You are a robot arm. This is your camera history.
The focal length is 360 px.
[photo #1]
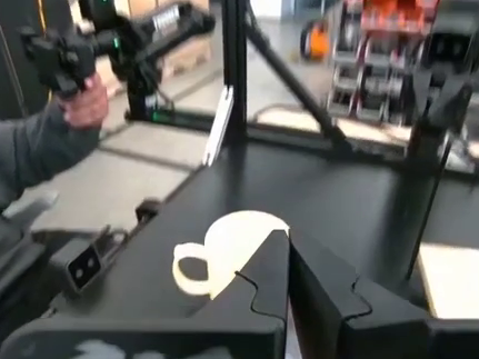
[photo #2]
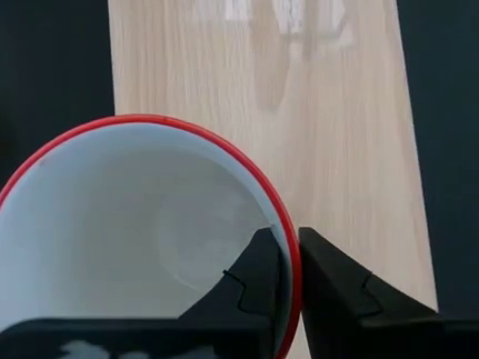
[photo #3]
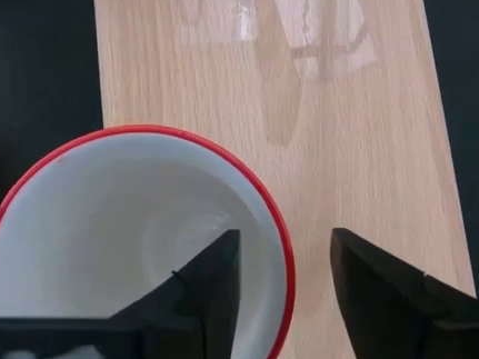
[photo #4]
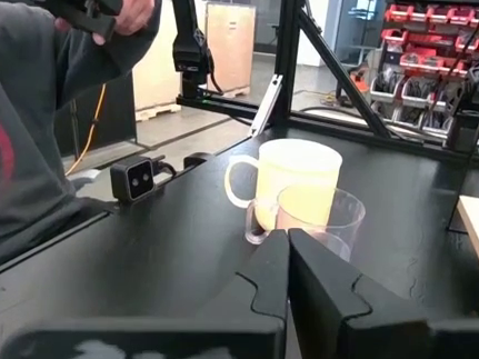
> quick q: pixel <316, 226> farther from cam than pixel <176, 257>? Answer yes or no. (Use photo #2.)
Yes
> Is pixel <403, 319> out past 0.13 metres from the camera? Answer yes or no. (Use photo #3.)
No
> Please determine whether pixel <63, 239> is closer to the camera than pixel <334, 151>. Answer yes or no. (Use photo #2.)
Yes
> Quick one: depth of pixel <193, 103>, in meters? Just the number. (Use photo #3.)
0.216
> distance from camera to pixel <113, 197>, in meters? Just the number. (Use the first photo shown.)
2.082
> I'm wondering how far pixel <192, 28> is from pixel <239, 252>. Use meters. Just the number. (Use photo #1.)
0.690
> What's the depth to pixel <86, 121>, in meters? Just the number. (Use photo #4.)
2.475
